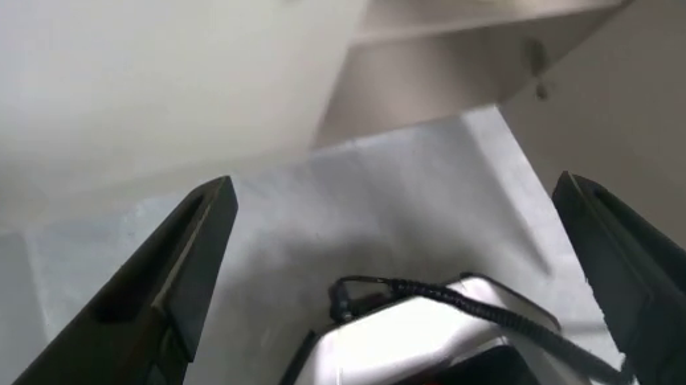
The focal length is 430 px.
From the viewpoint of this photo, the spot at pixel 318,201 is 30.4 inches away.
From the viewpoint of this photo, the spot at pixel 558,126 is 29.2 inches away.
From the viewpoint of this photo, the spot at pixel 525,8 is 18.7 inches away.
